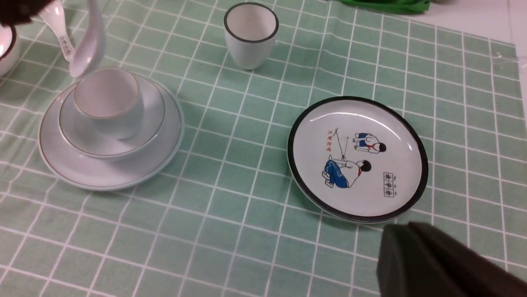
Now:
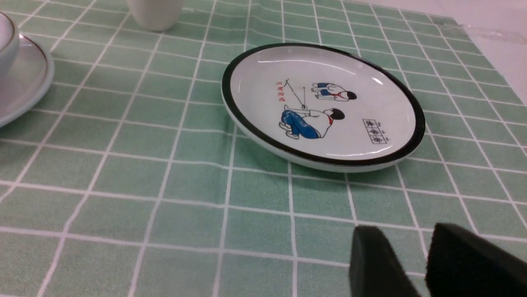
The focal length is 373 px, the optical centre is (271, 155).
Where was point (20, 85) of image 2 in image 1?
[166, 134]
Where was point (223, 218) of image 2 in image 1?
[276, 242]
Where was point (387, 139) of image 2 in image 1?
[395, 193]
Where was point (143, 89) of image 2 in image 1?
[236, 132]
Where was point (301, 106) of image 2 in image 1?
[341, 157]
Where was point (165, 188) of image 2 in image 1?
[246, 216]
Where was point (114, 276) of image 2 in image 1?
[219, 270]
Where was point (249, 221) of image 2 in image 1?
[291, 246]
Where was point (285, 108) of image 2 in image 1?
[329, 158]
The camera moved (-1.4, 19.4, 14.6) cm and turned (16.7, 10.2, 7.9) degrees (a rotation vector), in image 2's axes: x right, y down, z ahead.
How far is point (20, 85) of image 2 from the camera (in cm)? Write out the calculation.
In image 1: (166, 134)
Lens distortion: small
With the camera's turn undone = (166, 134) rotated by (-16.7, -10.2, -7.9) degrees = (90, 268)
Disparity in y = 268 - 85 = 183 px
Pixels from centre = 268 - 155 = 113 px
Depth = (focal length * move down - pixels from centre * move ahead) / disparity = (373 * 19.4 - 113 * 14.6) / 183 = (7236.2 - 1649.8) / 183 = 5586.4 / 183 = 30.5 cm
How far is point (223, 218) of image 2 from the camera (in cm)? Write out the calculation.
In image 1: (276, 242)
Lens distortion: small
With the camera's turn undone = (276, 242) rotated by (-16.7, -10.2, -7.9) degrees = (227, 374)
Disparity in y = 374 - 218 = 156 px
Pixels from centre = 374 - 155 = 219 px
Depth = (focal length * move down - pixels from centre * move ahead) / disparity = (373 * 19.4 - 219 * 14.6) / 156 = (7236.2 - 3197.4) / 156 = 4038.8 / 156 = 25.9 cm
